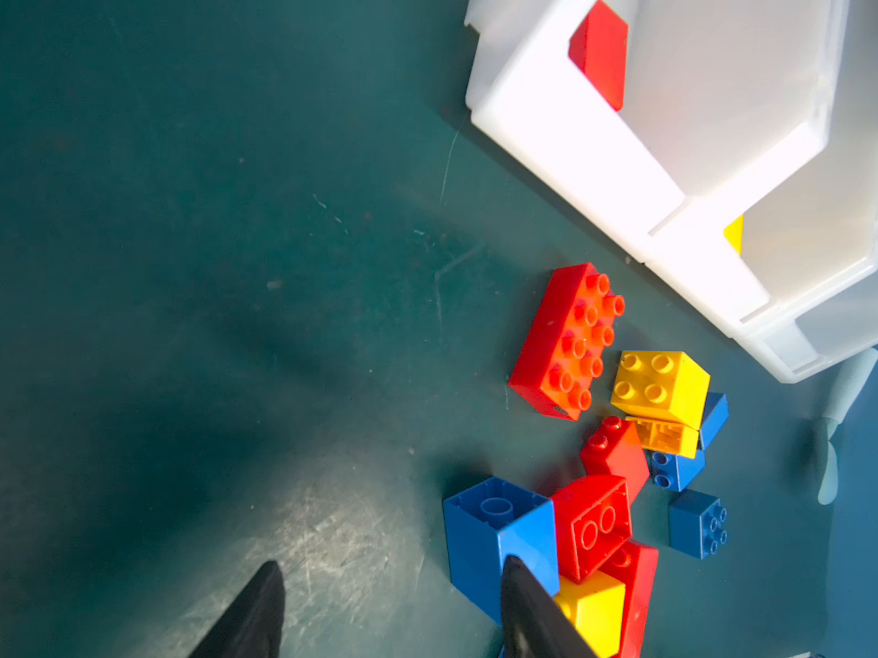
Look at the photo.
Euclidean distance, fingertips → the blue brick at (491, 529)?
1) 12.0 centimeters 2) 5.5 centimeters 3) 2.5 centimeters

2

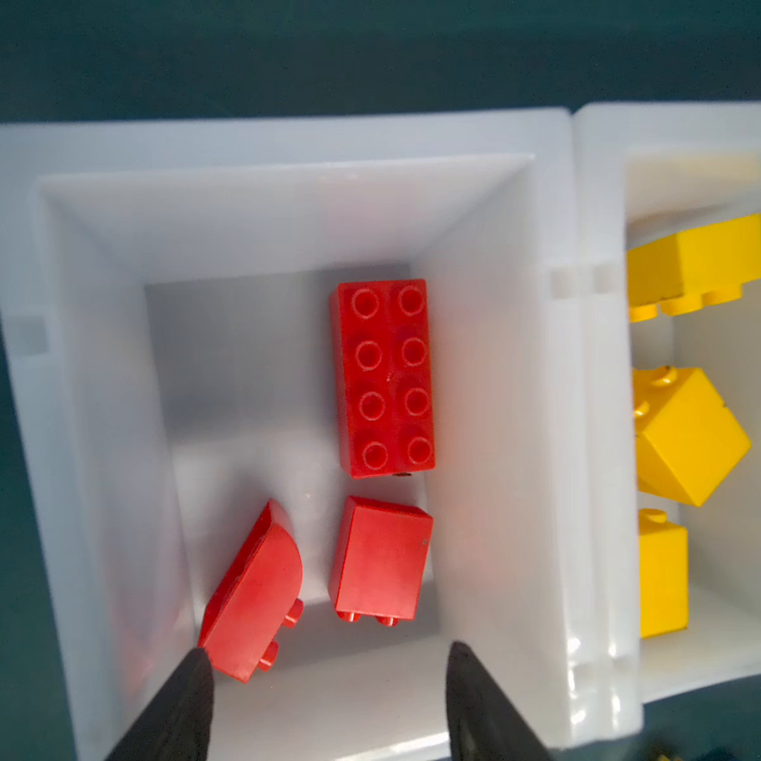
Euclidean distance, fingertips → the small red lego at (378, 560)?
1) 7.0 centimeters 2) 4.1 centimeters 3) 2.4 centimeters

1

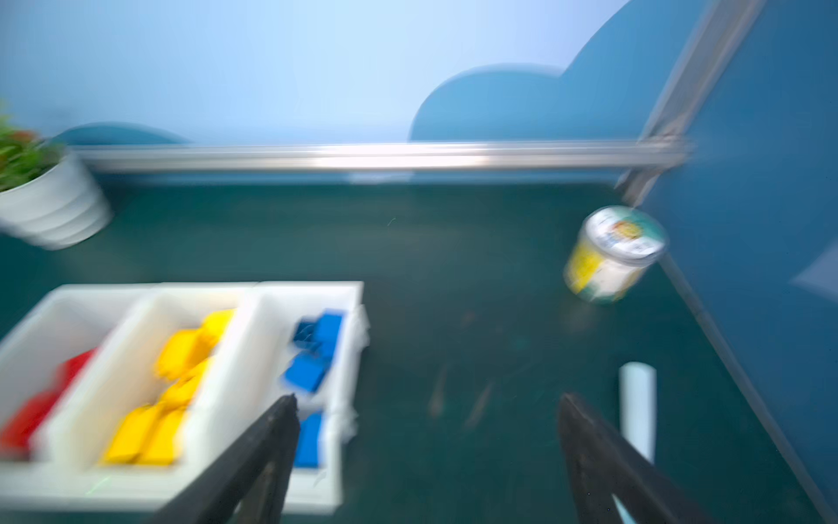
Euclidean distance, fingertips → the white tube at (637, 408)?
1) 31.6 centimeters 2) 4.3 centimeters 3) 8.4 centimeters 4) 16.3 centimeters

1

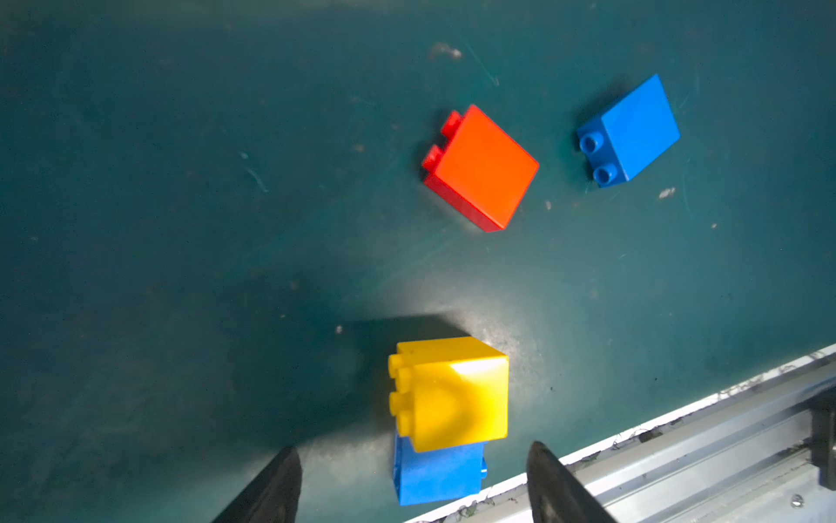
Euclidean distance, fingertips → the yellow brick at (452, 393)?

2.4 centimeters.

